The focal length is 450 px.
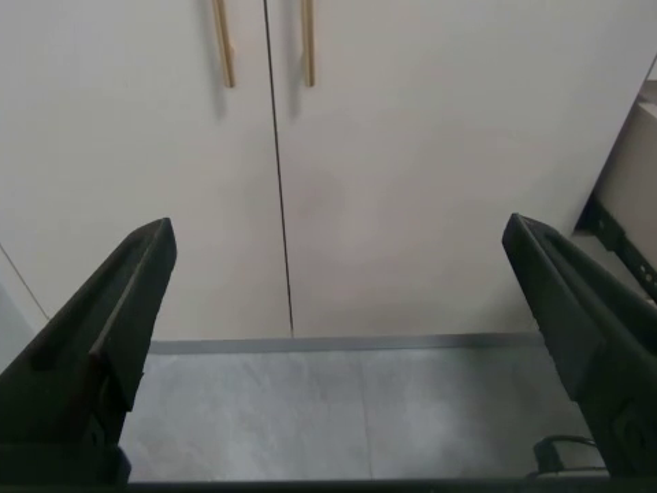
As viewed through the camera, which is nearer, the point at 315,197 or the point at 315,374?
the point at 315,197

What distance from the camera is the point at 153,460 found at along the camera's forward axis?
65.5 cm

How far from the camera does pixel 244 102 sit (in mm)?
455

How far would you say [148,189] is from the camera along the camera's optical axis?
1.687 feet

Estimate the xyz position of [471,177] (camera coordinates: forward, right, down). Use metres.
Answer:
(0.537, 0.171, -0.083)

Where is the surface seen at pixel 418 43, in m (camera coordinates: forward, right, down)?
(0.430, 0.086, -0.198)

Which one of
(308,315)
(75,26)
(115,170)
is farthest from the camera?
(308,315)

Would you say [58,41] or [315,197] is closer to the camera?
[58,41]

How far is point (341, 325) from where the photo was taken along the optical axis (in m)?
0.703

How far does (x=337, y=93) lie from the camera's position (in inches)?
18.03

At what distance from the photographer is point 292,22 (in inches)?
16.08

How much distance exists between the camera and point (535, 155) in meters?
0.523

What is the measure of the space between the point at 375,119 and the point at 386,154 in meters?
0.045

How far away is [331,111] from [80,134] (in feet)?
0.906

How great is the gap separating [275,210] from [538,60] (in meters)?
0.329

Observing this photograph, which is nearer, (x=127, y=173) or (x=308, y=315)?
(x=127, y=173)

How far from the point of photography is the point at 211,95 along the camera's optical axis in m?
0.448

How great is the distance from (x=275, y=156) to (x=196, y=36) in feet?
0.485

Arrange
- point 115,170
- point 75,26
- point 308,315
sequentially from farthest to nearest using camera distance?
1. point 308,315
2. point 115,170
3. point 75,26

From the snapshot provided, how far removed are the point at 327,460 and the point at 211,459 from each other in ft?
0.593

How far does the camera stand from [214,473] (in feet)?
2.124

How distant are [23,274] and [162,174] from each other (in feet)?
0.901

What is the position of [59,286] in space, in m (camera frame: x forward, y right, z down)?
(0.602, -0.386, 0.058)
